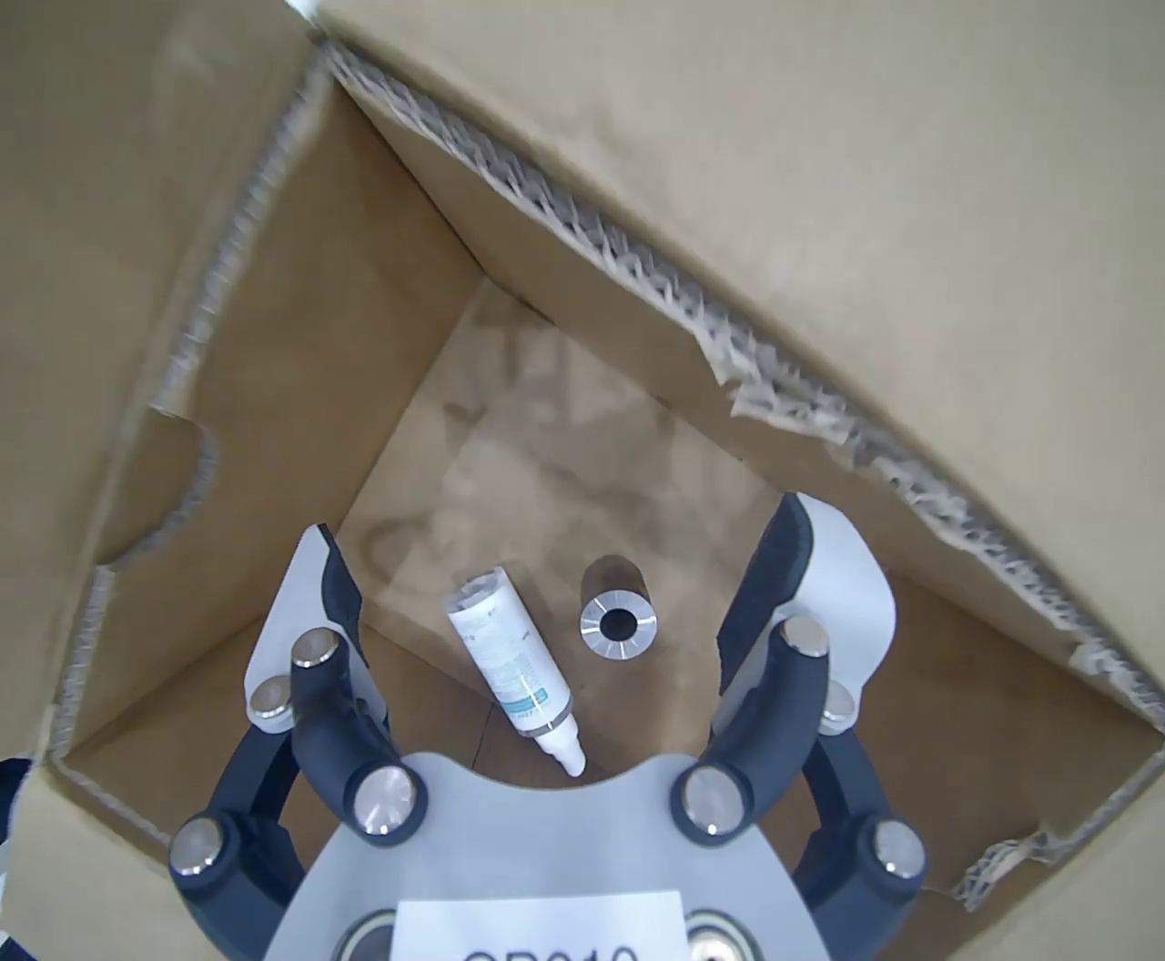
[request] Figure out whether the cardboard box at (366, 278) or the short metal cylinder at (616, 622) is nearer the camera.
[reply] The cardboard box
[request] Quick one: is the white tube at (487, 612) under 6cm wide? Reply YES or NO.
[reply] YES
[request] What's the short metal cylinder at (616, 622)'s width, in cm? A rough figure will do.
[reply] 4cm
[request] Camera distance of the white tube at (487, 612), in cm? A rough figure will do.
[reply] 24cm
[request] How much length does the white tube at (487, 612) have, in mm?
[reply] 137mm
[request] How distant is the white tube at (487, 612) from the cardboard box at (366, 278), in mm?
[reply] 166mm
